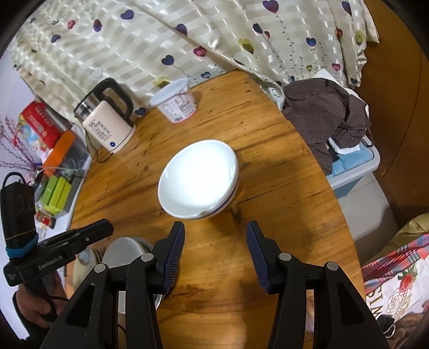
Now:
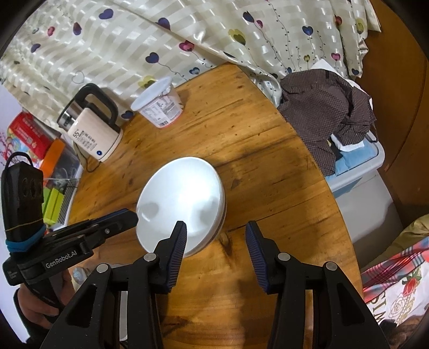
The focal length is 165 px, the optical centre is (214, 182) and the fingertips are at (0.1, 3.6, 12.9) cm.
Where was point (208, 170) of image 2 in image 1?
[225, 152]
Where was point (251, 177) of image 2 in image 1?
[257, 161]
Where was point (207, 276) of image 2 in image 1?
[218, 243]
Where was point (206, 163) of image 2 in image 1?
[224, 144]
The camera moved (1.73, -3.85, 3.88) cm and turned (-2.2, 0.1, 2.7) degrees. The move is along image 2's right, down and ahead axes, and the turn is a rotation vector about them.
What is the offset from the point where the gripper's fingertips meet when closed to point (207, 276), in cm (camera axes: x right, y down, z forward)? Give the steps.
In image 1: (218, 243)
Lens distortion: too large to triangulate
Depth by eye ≈ 17.0 cm
Right of the camera ≈ -0.8 cm
Down from the camera ≈ 11.0 cm
Offset = (right, down, depth) − fingertips = (-0.8, 11.0, 17.0) − (0.1, 3.6, 12.9) = (-0.9, 7.4, 4.1) cm
Would closing now pinch that exact spot? no
